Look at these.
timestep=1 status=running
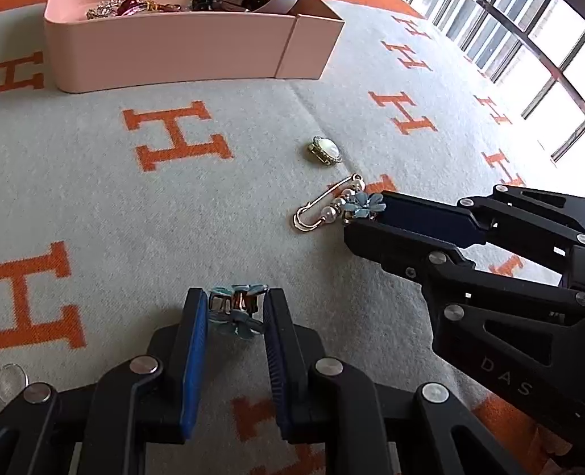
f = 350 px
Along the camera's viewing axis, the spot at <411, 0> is 80.1cm out.
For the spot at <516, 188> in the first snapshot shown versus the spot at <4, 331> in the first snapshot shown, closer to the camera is the spot at <4, 331> in the first snapshot shown.
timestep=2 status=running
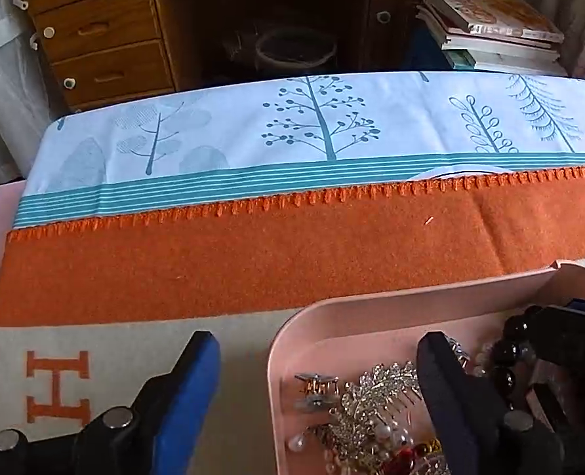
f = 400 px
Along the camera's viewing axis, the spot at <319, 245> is 23.4cm out.
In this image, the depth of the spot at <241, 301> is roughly 21.6cm.
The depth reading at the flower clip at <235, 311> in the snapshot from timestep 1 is 12.0cm.
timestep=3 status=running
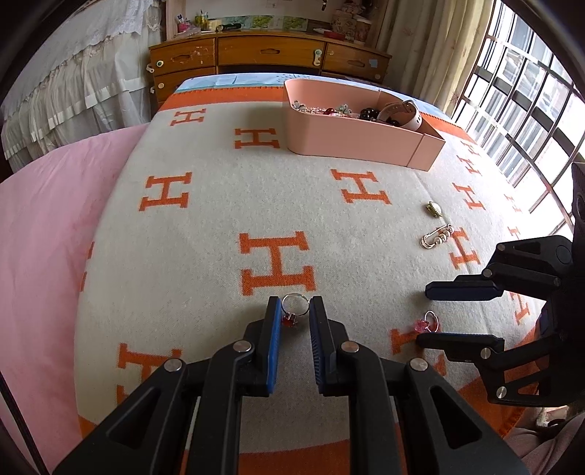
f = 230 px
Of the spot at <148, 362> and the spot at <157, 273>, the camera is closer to the spot at <148, 362>.
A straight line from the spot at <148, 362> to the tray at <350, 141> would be 24.4cm long.
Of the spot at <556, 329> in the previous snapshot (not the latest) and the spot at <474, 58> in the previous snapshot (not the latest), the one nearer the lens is the spot at <556, 329> in the previous snapshot (not the latest).
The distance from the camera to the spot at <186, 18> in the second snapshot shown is 95.9cm.
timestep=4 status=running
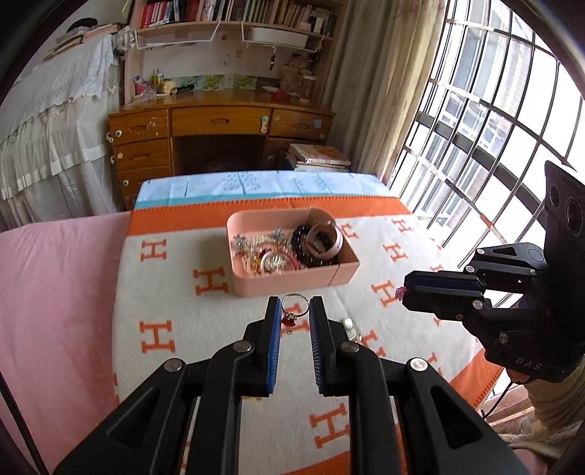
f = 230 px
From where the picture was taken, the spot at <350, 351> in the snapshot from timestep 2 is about 19.5cm away.
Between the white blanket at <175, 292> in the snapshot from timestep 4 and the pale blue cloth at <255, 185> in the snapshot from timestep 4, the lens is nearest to the white blanket.
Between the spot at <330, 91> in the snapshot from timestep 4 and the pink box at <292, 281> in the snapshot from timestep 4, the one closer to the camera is the pink box at <292, 281> in the snapshot from timestep 4.
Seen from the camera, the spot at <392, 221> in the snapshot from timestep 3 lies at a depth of 17.7cm.
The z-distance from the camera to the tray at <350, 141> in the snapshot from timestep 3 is 19.7cm.
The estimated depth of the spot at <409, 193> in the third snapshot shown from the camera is 20.0cm.
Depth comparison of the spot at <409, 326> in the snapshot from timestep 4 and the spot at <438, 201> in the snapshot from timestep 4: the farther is the spot at <438, 201> in the snapshot from timestep 4.
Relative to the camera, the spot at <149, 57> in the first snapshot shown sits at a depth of 15.9cm.
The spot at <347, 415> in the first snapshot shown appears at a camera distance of 6.6cm.
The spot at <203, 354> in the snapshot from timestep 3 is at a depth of 11.1cm.
